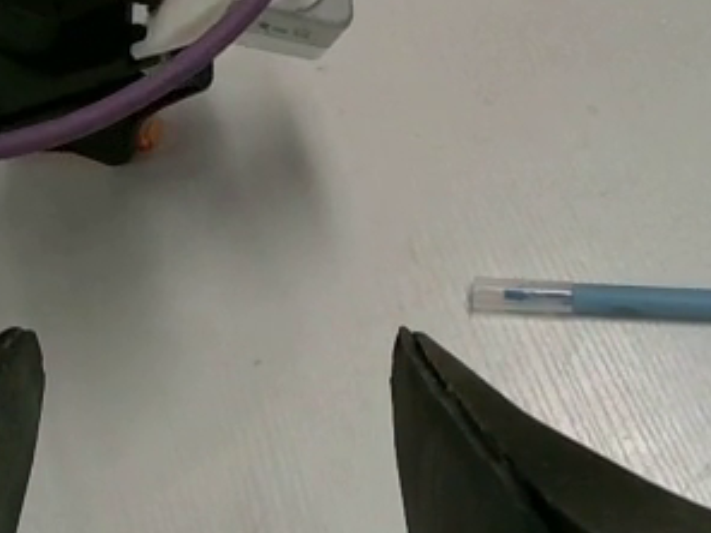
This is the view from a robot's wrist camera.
Q: Checking: how far is point (390, 49) from my camera right now?
a) 442 millimeters
b) 221 millimeters
c) 883 millimeters
A: a) 442 millimeters
Q: How distant is point (390, 49) from point (690, 289)?
a) 276 millimeters
b) 171 millimeters
A: b) 171 millimeters
Q: Looking at this photo, what's the depth of point (690, 289)?
a) 195 millimeters
b) 373 millimeters
A: b) 373 millimeters
Q: Looking at this photo, what's the depth of point (462, 166)?
a) 191 millimeters
b) 892 millimeters
c) 412 millimeters
A: c) 412 millimeters
Q: Please report the distance between the lens and point (664, 178).
a) 198 millimeters
b) 400 millimeters
c) 805 millimeters
A: b) 400 millimeters
Q: What's the camera's distance to point (44, 6)?
a) 150 millimeters
b) 227 millimeters
c) 519 millimeters
d) 343 millimeters
A: b) 227 millimeters
Q: Estimate the camera's range to point (121, 471).
a) 375 millimeters
b) 205 millimeters
A: a) 375 millimeters
Q: What's the camera's distance to point (486, 121)?
a) 205 millimeters
b) 420 millimeters
A: b) 420 millimeters
